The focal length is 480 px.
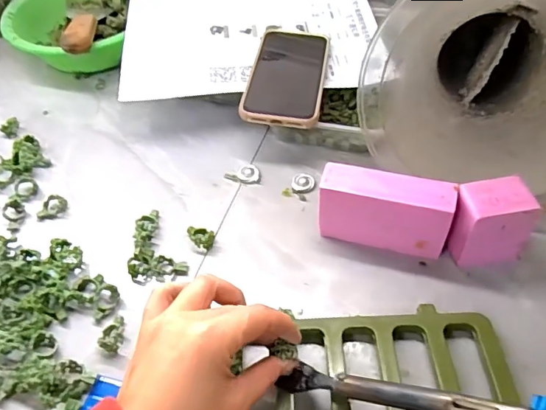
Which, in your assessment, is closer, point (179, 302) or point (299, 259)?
point (179, 302)

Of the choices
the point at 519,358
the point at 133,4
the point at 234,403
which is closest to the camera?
the point at 234,403

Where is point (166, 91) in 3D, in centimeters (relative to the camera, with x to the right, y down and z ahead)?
(-11.4, -12.1, 51.9)

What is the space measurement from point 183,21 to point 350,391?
0.462 meters

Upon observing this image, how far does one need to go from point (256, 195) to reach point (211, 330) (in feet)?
0.743

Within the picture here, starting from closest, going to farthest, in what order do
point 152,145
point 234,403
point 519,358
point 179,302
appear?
point 234,403, point 179,302, point 519,358, point 152,145

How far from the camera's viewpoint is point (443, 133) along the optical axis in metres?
0.476

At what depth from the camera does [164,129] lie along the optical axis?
565 millimetres

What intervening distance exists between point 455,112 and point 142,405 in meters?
0.402

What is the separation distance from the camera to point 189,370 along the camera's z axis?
26.8cm

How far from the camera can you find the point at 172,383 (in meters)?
0.265

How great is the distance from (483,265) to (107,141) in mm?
413

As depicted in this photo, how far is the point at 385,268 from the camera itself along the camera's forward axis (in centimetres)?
42.5

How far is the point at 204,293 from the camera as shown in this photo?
32.3 cm

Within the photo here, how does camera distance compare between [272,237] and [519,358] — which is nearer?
[519,358]

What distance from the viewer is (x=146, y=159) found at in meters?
0.533

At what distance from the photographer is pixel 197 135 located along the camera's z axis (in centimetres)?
55.9

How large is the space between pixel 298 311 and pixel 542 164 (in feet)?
0.826

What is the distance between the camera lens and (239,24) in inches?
23.26

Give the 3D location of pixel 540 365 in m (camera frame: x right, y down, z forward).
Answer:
(0.197, 0.118, 0.357)

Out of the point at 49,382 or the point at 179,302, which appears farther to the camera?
the point at 49,382

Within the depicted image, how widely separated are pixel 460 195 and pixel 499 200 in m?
0.029

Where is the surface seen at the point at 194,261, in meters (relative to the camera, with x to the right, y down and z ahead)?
(-0.071, 0.051, 0.441)
